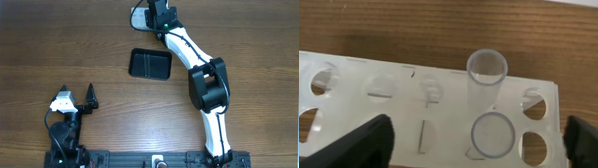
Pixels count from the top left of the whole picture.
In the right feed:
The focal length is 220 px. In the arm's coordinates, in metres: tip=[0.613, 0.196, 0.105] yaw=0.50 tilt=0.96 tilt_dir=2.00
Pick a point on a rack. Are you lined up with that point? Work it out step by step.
Rack: pixel (399, 107)
Where the gripper would land if lowered vertically: (474, 136)
Error right in the picture ≈ -0.042 m
Error up in the picture ≈ 0.014 m
Picture right, in the arm's axes = (cos(yaw), sin(yaw)) = (cos(0.50), sin(0.50)) = (0.878, 0.479)
Picture up, in the arm's axes = (-sin(yaw), cos(yaw)) = (-0.479, 0.878)
Move = error right · picture right + error up · picture up = -0.042 · (0.878, 0.479) + 0.014 · (-0.479, 0.878) = (-0.044, -0.008) m
New position = tip + move = (0.613, 0.196) + (-0.044, -0.008) = (0.569, 0.188) m
Distance to move = √((-0.044)² + (-0.008)²) = 0.045 m
Lined up (within 0.02 m)? 0.045 ≥ 0.02, so no
